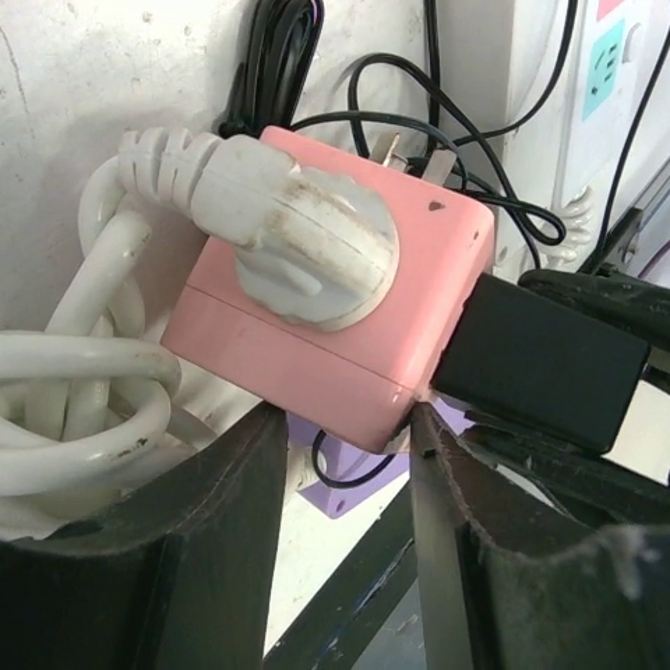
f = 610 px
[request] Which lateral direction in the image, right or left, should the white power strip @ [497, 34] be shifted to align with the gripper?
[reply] left
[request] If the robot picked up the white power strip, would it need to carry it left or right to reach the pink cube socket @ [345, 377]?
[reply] left
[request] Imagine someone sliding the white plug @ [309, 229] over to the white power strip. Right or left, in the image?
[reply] right
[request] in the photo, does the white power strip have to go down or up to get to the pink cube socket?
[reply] down
